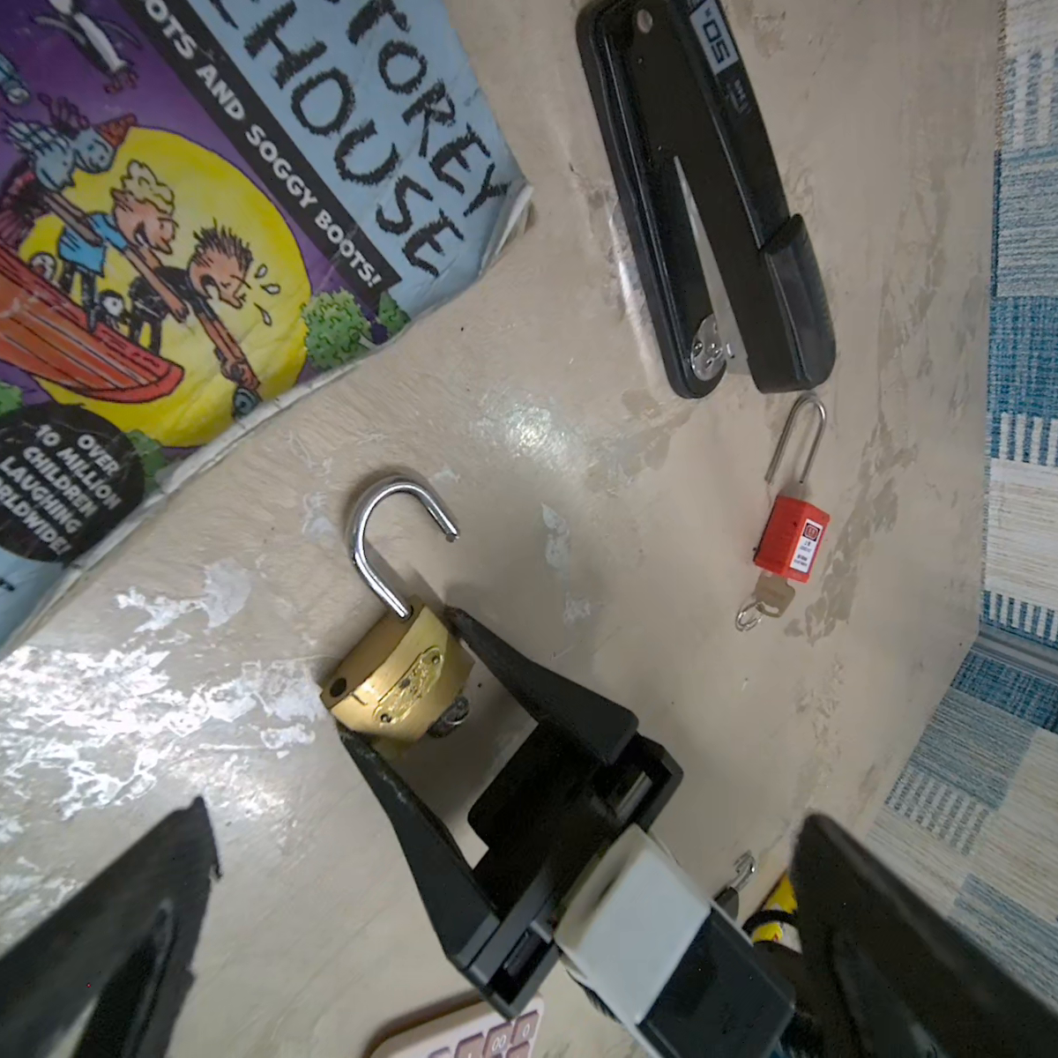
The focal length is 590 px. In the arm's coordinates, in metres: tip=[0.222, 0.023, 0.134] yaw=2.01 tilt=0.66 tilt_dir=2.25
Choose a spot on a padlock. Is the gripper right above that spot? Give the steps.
Padlock: pixel (399, 677)
Going straight down, the gripper lands at: (254, 578)
Gap right in the picture ≈ 0.040 m
Gap up in the picture ≈ -0.042 m
Picture right, in the arm's axes = (cos(yaw), sin(yaw)) = (cos(2.01), sin(2.01)) = (-0.425, 0.905)
Picture up, in the arm's axes = (-sin(yaw), cos(yaw)) = (-0.905, -0.425)
Move = gap right * picture right + gap up * picture up = 0.040 * (-0.425, 0.905) + (-0.042) * (-0.905, -0.425) = (0.021, 0.054) m
Target = tip + move = (0.222, 0.023) + (0.021, 0.054) = (0.243, 0.077) m
Distance to move = sqrt(0.021^2 + 0.054^2) = 0.058 m
Lined up (within 0.02 m)? 0.058 >= 0.02, so no
